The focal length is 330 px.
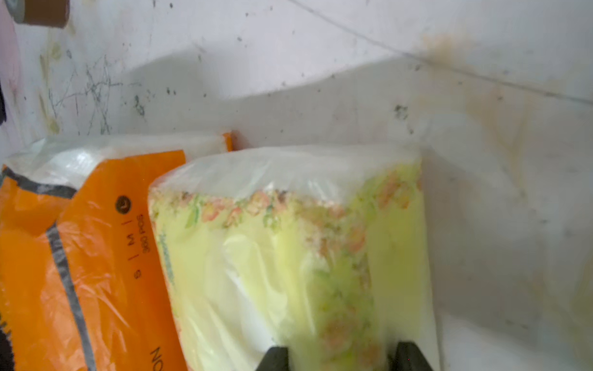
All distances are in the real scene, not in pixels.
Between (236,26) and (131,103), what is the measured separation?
116mm

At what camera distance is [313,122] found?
0.416ft

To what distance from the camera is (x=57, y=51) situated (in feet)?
0.972

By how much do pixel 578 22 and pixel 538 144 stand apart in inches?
1.09

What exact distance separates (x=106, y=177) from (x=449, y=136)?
0.115 metres

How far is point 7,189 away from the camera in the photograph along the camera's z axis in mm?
156

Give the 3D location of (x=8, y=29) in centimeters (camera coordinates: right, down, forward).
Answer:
(-29.6, -15.3, 37.7)

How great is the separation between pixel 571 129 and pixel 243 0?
126 mm

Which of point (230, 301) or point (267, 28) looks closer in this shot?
point (230, 301)

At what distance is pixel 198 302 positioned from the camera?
0.339 feet

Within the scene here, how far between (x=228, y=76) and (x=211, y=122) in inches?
1.07

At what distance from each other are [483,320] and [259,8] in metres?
0.134

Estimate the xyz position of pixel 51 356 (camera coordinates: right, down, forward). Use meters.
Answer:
(-0.092, 0.060, 0.139)

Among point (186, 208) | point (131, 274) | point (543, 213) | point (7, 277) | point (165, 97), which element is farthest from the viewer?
point (165, 97)

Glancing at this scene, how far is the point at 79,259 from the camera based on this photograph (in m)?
0.123

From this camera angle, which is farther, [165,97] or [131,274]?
[165,97]

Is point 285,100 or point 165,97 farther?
point 165,97

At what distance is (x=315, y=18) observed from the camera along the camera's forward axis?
11.5 cm

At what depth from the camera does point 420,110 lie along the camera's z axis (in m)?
0.097

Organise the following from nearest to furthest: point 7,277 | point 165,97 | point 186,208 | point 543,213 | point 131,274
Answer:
point 543,213 < point 186,208 < point 131,274 < point 7,277 < point 165,97

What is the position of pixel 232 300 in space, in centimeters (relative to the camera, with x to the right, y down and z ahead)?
(-1.7, 2.9, 9.3)

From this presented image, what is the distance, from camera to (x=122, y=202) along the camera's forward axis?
0.123 metres

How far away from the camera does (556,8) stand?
0.069m
